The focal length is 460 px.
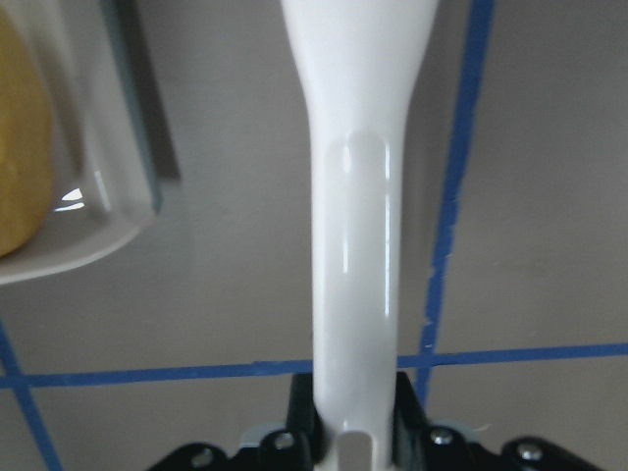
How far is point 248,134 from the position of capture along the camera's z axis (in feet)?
0.662

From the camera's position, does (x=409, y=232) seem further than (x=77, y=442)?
No

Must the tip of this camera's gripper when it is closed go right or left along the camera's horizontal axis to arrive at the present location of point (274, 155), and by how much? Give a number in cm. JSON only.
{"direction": "left", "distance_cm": 3.1}

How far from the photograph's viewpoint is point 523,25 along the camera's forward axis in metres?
0.186

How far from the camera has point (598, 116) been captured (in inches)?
8.14

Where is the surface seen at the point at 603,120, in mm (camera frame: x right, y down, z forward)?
(132, -54, 208)

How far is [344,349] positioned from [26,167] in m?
0.145

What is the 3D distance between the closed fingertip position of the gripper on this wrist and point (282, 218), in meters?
0.096

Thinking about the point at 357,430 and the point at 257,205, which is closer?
the point at 357,430

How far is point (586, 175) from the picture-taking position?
0.221 meters

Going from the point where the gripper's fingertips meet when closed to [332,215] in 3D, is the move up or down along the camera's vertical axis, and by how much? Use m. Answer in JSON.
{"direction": "up", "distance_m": 0.063}

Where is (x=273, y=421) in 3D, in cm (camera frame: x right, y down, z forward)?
(-2.7, 11.8, 29.2)

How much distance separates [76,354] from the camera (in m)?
0.256

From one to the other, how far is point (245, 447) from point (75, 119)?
156 mm

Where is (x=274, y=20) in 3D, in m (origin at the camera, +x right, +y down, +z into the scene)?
(-0.016, -0.086, 0.180)

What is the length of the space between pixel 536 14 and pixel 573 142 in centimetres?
6.2

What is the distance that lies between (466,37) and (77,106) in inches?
6.51

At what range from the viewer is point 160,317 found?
0.811ft

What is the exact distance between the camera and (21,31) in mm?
177

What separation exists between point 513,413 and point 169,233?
248mm

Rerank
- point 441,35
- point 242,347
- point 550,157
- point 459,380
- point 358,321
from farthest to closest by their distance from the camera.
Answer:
1. point 459,380
2. point 242,347
3. point 550,157
4. point 441,35
5. point 358,321

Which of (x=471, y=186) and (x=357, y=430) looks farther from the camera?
(x=471, y=186)

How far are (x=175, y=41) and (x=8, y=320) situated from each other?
0.174m

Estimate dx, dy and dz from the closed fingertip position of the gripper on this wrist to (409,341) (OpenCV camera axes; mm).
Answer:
(43, 3, 105)

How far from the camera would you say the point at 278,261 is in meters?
0.234

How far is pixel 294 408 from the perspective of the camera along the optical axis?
132mm

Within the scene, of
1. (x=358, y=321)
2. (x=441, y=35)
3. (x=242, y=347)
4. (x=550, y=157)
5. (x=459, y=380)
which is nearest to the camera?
(x=358, y=321)
